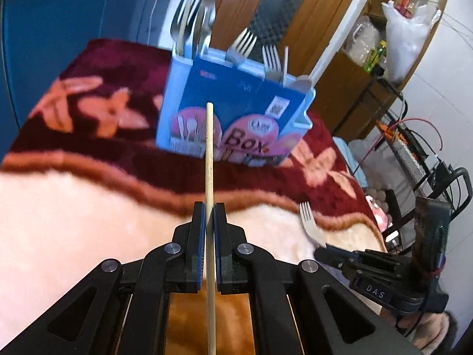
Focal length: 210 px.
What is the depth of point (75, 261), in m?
0.12
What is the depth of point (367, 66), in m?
0.83
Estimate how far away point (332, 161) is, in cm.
38.0
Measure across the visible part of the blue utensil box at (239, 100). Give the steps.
Physical size ≈ 12.7 cm
Edge pixels: (227, 161), (248, 61)
Size in pixels = √((248 − 227)² + (161 − 61)²) = 102 px
